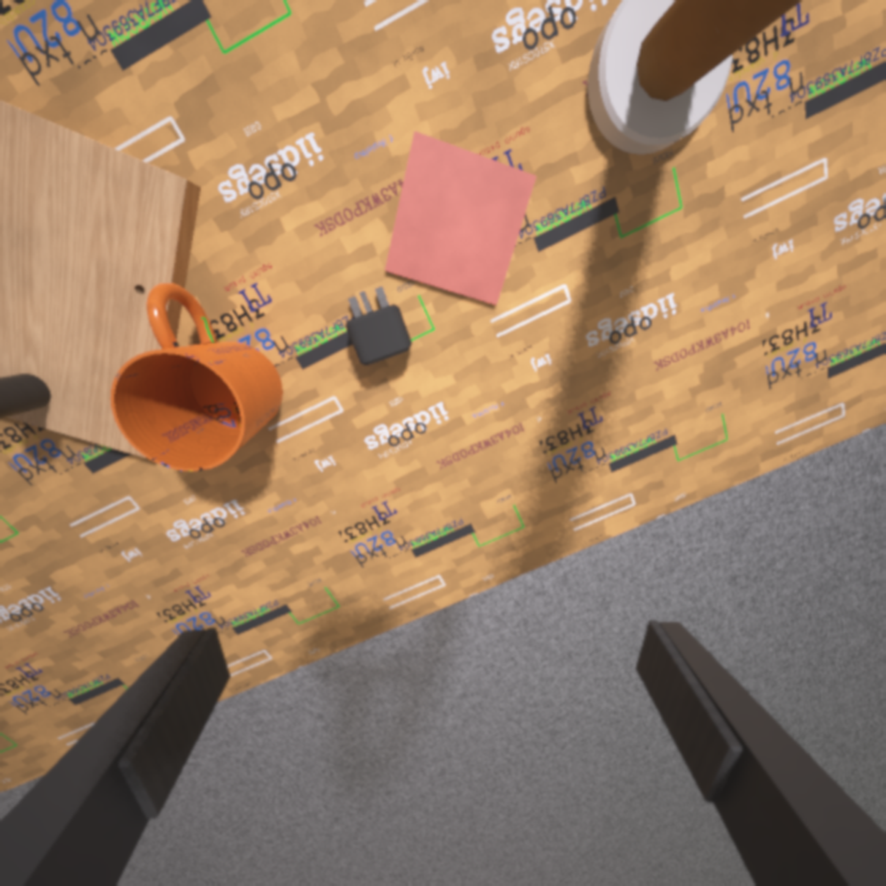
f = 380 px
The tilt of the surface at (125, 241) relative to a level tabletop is 0°.
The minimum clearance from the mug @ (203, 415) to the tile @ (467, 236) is 119 millimetres.
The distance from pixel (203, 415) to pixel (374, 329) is 165 millimetres.
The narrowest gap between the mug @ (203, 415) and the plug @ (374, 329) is 71 millimetres.
